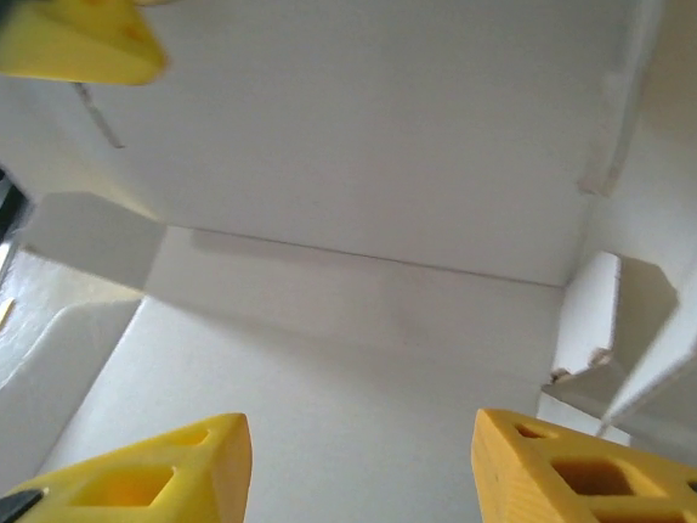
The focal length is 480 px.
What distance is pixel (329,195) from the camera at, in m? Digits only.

0.192

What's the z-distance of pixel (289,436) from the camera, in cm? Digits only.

18.5

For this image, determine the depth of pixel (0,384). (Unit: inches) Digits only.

9.2

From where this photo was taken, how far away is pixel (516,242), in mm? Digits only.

178

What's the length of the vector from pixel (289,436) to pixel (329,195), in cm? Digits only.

9.6

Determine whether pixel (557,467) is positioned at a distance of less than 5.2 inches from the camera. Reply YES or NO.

YES

